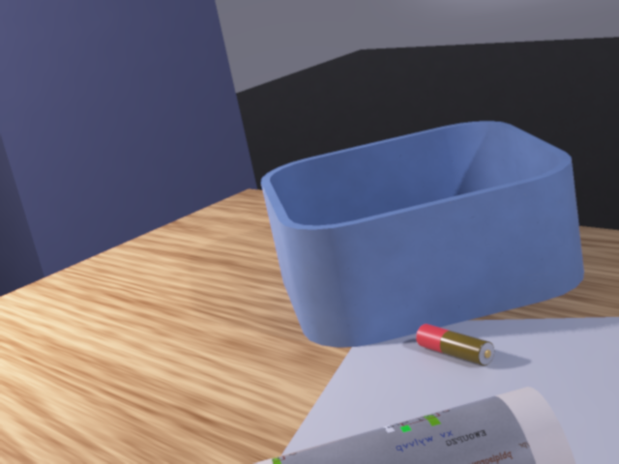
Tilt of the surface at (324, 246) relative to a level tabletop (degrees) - 90°
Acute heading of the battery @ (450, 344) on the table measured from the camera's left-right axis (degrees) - 50°
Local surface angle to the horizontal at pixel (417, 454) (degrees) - 26°
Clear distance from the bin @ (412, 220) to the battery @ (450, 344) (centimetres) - 1.7 centimetres
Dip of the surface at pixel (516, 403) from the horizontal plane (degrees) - 2°
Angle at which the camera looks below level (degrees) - 18°
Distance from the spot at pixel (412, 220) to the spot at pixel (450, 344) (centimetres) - 7.9 centimetres
